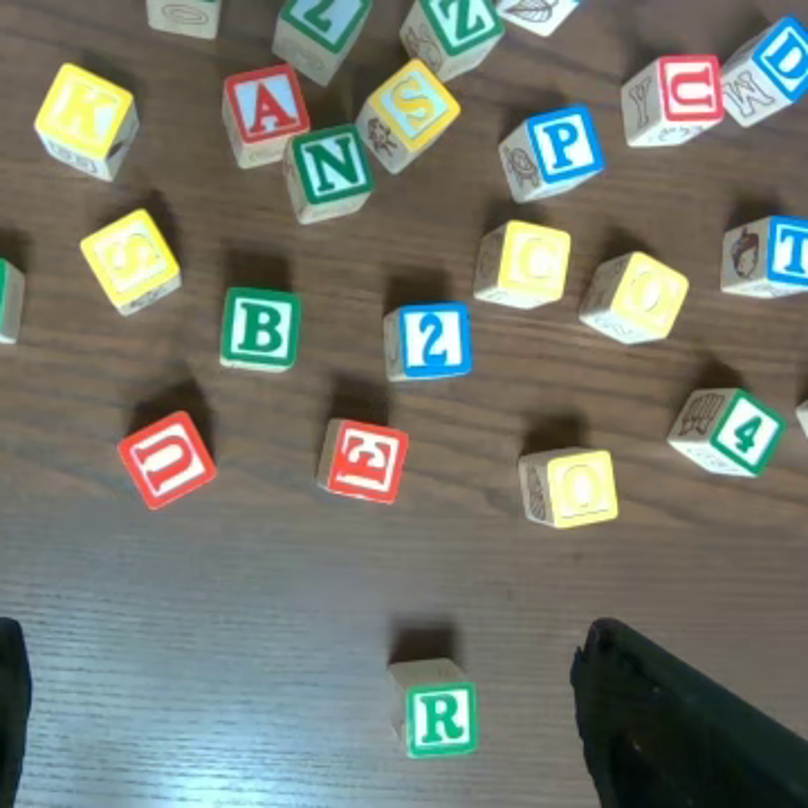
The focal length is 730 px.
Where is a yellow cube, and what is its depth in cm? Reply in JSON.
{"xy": [129, 256], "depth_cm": 28.9}
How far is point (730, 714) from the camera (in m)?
0.068
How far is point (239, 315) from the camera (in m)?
0.294
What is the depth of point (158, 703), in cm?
31.7
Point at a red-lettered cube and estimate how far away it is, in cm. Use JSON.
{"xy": [164, 452], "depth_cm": 28.9}
